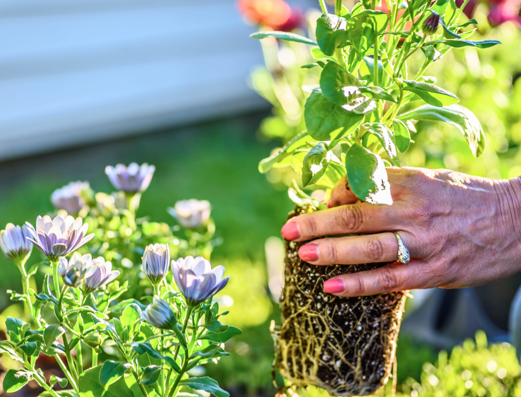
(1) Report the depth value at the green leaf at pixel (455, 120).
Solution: 493mm
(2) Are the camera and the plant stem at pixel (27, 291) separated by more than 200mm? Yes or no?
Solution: yes
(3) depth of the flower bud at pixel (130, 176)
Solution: 582mm
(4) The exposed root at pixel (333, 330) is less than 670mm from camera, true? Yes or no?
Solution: yes
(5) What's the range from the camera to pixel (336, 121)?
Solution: 449mm
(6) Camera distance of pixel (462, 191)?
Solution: 513mm
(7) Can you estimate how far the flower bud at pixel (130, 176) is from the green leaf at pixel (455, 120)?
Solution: 248mm
